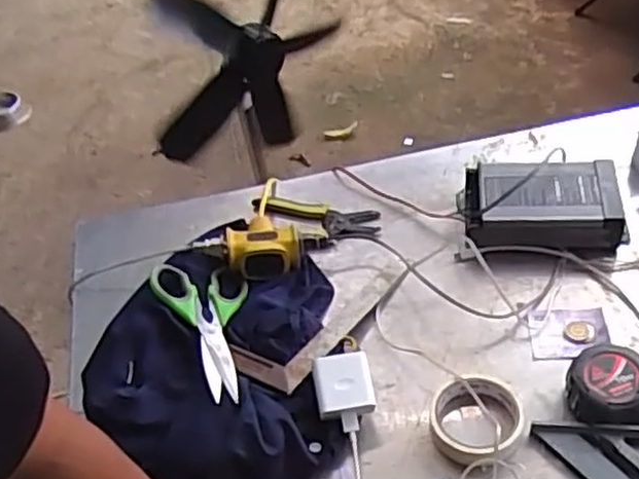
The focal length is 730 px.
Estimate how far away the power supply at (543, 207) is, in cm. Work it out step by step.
Endpoints: (461, 211), (623, 207)
Physical size: about 19.3 cm
Size in the image = sqrt((623 - 461)^2 + (211 - 207)^2) = 162 px
Depth = focal length * physical size / size in the image = 730 * 19.3 / 162 = 87.0 cm
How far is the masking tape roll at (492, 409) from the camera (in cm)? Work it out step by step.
Endpoints: (429, 421), (524, 421)
Physical size: about 9.1 cm
Size in the image = 524 - 429 = 95 px
Depth = focal length * physical size / size in the image = 730 * 9.1 / 95 = 69.9 cm
